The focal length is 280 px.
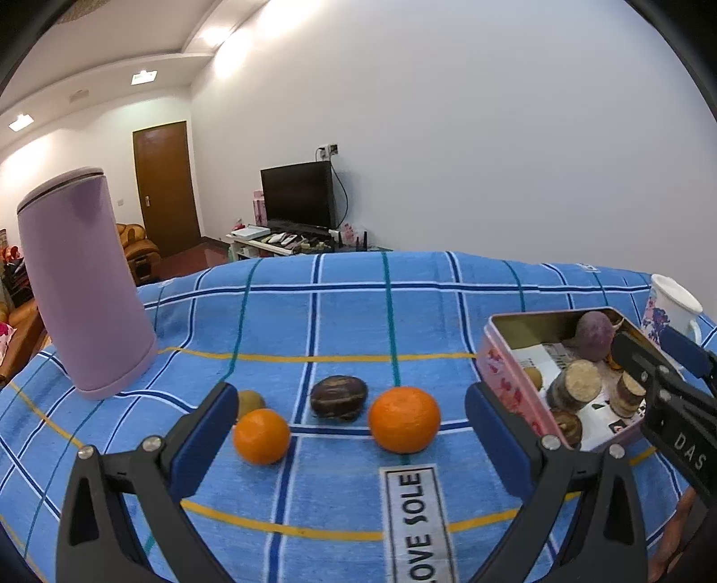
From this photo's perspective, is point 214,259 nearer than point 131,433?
No

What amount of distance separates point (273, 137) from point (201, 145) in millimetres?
1920

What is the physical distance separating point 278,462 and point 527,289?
0.986 feet

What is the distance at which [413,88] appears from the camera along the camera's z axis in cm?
103.0

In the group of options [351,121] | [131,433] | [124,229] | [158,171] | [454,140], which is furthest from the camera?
[158,171]

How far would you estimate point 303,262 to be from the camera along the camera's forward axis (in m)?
0.311

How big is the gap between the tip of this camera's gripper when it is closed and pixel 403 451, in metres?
0.069

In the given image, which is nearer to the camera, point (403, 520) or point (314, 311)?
point (403, 520)

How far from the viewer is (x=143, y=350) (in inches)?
9.32

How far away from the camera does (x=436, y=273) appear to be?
0.946ft

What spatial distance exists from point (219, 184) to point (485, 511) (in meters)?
3.596

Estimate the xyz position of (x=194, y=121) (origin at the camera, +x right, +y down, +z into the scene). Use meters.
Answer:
(-2.316, -2.731, 2.858)

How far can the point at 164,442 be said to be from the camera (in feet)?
0.202

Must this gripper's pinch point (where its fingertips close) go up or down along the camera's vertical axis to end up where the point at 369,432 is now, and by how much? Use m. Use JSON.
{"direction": "down", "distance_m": 0.054}

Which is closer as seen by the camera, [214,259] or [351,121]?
[351,121]

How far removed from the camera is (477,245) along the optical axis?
47.12 inches

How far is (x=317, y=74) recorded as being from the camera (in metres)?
1.334

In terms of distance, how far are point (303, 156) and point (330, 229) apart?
2.117 feet

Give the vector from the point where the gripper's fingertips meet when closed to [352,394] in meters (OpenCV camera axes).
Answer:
(0.001, 0.025, 0.051)

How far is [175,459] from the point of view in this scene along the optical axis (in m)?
0.057

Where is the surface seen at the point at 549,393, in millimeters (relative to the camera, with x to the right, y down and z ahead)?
(164, 71, 175)

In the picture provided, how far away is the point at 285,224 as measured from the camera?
6.379ft

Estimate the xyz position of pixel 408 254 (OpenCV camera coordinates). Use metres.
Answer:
(0.067, -0.061, 0.308)

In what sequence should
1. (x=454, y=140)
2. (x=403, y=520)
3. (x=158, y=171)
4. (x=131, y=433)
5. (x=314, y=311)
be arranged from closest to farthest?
(x=403, y=520) → (x=131, y=433) → (x=314, y=311) → (x=454, y=140) → (x=158, y=171)

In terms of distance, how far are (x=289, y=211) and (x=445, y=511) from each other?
78.01 inches

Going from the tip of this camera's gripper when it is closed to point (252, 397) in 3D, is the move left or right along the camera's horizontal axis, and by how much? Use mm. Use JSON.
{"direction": "left", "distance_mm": 73}

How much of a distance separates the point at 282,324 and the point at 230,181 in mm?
3009
